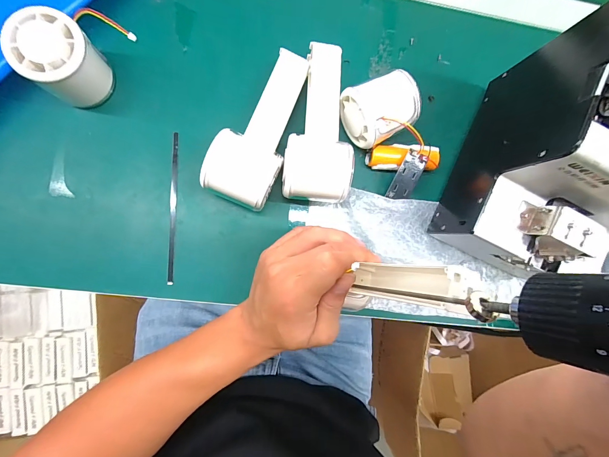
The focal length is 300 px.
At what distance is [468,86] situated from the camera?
33.7 centimetres

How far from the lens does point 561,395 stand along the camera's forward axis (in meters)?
0.148

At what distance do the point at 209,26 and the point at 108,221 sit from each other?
0.725 feet

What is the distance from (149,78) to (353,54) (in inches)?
8.31

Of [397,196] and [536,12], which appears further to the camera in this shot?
[536,12]

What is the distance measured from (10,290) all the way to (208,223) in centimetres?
71.0

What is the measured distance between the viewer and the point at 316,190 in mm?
275

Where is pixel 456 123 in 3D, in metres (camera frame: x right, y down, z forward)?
(0.168, -0.116, 0.336)

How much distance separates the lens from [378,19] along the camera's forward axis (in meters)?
0.329

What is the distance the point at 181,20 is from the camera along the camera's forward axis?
306 mm

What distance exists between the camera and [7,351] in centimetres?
67.9

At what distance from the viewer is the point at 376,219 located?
31.1 centimetres

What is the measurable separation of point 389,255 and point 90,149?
0.312 meters

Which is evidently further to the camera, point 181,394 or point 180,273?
point 180,273

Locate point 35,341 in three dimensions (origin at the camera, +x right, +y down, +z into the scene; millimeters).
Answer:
(-612, 257, 689)

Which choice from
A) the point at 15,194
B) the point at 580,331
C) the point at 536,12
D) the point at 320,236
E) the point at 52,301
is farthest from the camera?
the point at 52,301

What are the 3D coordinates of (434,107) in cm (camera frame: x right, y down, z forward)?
(14.5, -13.5, 33.8)

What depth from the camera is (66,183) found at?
0.942ft

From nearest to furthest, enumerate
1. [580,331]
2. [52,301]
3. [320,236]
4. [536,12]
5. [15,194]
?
[580,331], [320,236], [15,194], [536,12], [52,301]

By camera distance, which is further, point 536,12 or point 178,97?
point 536,12

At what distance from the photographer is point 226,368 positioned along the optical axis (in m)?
0.263

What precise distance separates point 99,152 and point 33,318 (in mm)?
661

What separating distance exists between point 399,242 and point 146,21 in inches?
13.15
